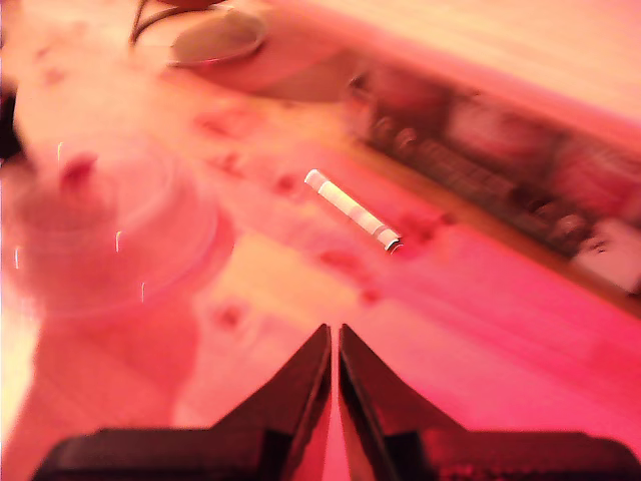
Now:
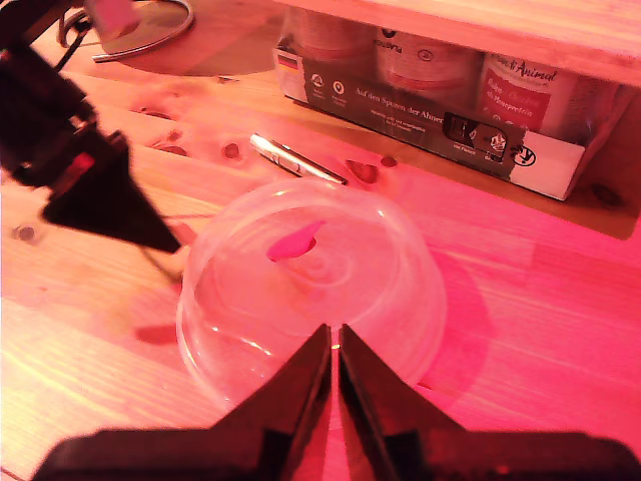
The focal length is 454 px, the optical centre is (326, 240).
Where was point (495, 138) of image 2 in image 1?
[568, 217]
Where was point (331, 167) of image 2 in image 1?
[388, 217]
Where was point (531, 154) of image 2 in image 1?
[604, 241]
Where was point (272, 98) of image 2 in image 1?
[336, 132]
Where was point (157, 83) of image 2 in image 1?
[223, 98]
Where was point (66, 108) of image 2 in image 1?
moved
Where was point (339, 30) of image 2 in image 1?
[419, 79]
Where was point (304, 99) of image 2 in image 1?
[371, 139]
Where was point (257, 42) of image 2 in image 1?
[327, 71]
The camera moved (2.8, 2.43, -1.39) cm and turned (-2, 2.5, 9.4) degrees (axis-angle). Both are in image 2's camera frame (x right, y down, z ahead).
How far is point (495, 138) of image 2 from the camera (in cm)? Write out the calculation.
In image 1: (568, 217)
Lens distortion: small
With the camera's turn undone = (568, 217) rotated by (2, -2.5, -9.4) degrees = (536, 165)
Shift in x = 536 - 495 = 41 px
Pixels from centre = 536 - 326 = 210 px
Depth = (focal length * move right - pixels from centre * move ahead) / shift = (454 * 2.8 - 210 * (-1.39)) / 41 = (1271.2 - (-291.9)) / 41 = 1563.1 / 41 = 38.1 cm
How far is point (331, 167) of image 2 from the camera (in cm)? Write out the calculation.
In image 1: (388, 217)
Lens distortion: small
With the camera's turn undone = (388, 217) rotated by (2, -2.5, -9.4) degrees = (362, 193)
Shift in x = 362 - 331 = 31 px
Pixels from centre = 362 - 326 = 36 px
Depth = (focal length * move right - pixels from centre * move ahead) / shift = (454 * 2.8 - 36 * (-1.39)) / 31 = (1271.2 - (-50.04)) / 31 = 1321.24 / 31 = 42.6 cm
